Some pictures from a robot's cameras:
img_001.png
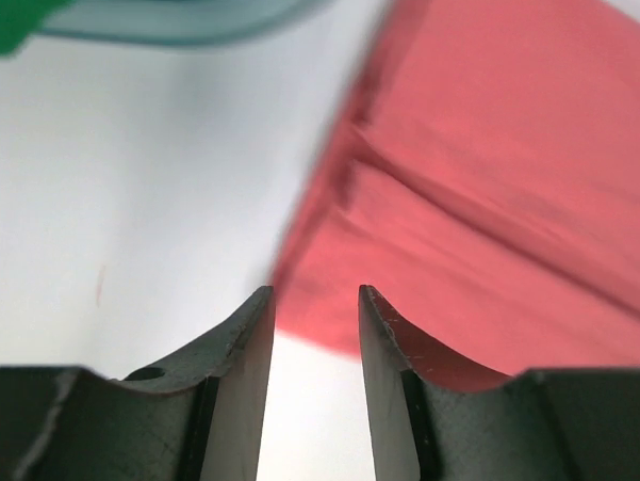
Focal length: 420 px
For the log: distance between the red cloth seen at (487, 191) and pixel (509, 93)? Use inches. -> 2.1 inches
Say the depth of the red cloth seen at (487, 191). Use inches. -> 8.9 inches
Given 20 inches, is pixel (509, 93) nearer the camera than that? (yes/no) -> Yes
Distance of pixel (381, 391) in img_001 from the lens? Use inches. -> 3.8 inches
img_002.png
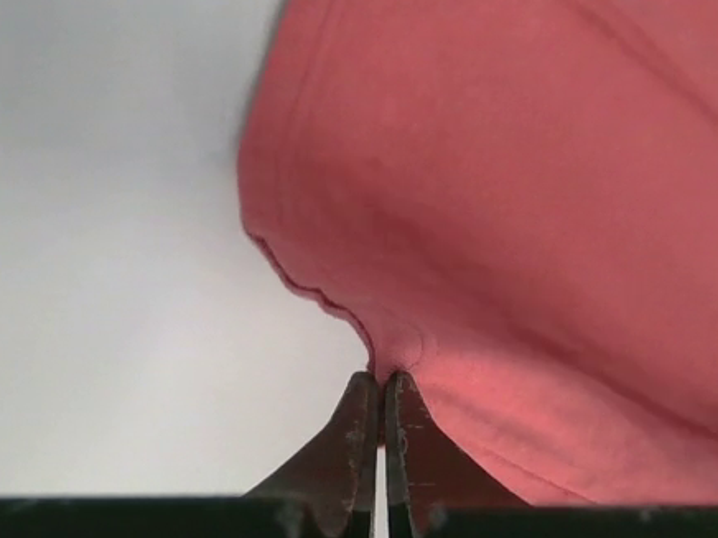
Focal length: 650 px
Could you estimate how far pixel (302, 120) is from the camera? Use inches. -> 9.5 inches
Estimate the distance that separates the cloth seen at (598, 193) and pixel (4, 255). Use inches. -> 9.6 inches
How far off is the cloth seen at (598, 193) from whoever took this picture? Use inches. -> 11.5 inches
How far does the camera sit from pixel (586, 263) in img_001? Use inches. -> 9.9 inches
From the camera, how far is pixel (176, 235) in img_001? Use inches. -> 8.8 inches
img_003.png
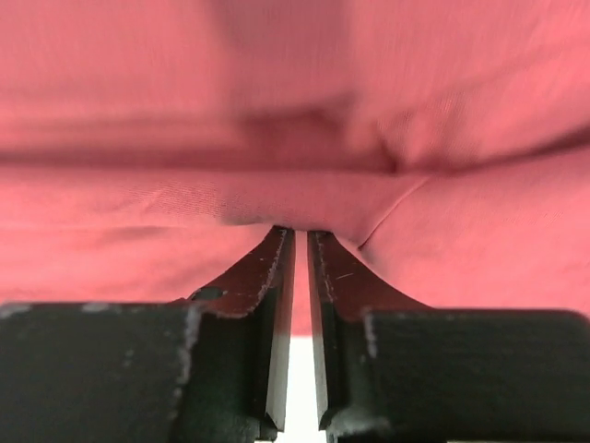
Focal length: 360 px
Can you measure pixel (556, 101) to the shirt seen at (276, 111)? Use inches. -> 4.5 inches
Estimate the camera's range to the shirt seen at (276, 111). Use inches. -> 5.8 inches
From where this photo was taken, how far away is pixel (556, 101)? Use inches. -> 5.4 inches
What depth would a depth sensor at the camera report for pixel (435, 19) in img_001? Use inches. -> 7.9 inches
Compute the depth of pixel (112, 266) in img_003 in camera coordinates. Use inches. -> 7.6 inches
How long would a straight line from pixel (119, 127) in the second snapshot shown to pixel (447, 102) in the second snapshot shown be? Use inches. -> 4.9 inches
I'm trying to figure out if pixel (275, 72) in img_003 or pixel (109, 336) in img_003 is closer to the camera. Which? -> Pixel (109, 336) in img_003
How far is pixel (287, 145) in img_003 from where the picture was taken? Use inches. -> 6.2 inches
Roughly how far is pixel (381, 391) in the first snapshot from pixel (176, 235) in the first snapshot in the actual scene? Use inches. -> 6.4 inches
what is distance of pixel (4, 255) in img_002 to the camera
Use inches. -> 8.5 inches
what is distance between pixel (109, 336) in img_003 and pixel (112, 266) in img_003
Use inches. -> 7.0 inches
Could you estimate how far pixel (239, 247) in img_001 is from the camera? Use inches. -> 9.0 inches
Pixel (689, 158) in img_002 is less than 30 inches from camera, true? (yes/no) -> Yes
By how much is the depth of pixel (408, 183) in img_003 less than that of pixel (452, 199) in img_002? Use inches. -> 4.1 inches
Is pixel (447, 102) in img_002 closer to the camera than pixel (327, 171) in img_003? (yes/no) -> No
